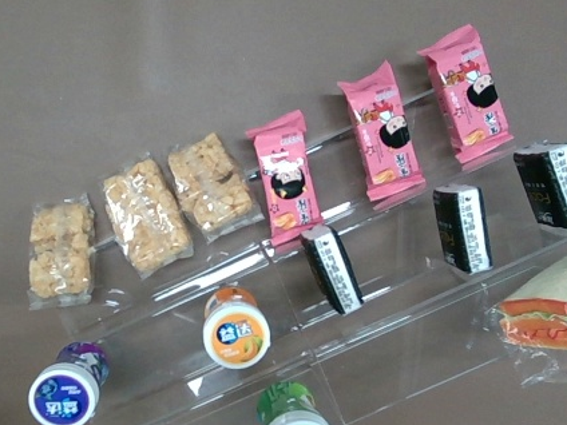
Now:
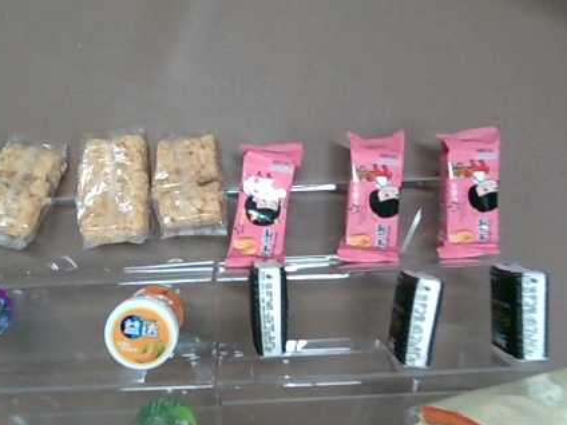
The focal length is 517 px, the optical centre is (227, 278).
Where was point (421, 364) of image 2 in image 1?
[485, 266]
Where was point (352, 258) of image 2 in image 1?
[383, 194]
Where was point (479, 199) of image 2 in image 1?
[479, 97]
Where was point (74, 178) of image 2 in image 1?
[105, 220]
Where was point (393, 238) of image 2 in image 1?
[414, 163]
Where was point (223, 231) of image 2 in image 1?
[260, 216]
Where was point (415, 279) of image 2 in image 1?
[453, 195]
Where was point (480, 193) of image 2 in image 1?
[478, 90]
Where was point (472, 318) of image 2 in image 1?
[507, 204]
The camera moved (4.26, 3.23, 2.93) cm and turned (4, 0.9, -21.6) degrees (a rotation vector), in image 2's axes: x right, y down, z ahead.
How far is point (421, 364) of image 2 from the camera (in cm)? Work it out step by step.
Same point in image 1: (485, 266)
Lens distortion: small
Corrected for the turn = (485, 266) rotated by (-4, -0.9, 21.6) degrees = (457, 396)
Disparity in x = 457 - 421 = 36 px
Pixels from centre = 457 - 227 = 230 px
Depth = (focal length * move right - pixels from centre * move ahead) / disparity = (517 * 4.26 - 230 * 2.93) / 36 = (2202.42 - 673.9) / 36 = 1528.52 / 36 = 42.5 cm
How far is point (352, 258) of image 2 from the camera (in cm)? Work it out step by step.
Same point in image 1: (383, 194)
Lens distortion: small
Corrected for the turn = (383, 194) rotated by (-4, -0.9, 21.6) degrees = (387, 291)
Disparity in x = 387 - 352 = 35 px
Pixels from centre = 387 - 227 = 160 px
Depth = (focal length * move right - pixels from centre * move ahead) / disparity = (517 * 4.26 - 160 * 2.93) / 35 = (2202.42 - 468.8) / 35 = 1733.62 / 35 = 49.5 cm
